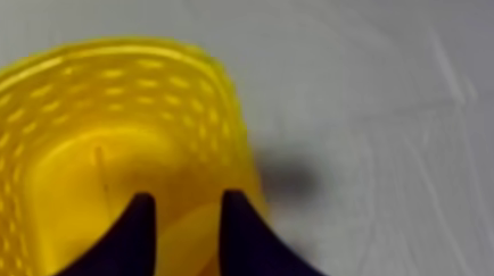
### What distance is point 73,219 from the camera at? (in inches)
Roughly 12.2 in.

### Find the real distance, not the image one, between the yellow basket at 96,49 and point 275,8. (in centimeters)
Approximately 19.9 cm.

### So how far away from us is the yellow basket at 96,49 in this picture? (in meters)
Depth: 0.251 m.

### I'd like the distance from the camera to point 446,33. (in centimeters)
Approximately 42.7 cm.

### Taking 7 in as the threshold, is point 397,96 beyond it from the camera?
yes

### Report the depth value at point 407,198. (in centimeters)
I'd say 36.3 cm.

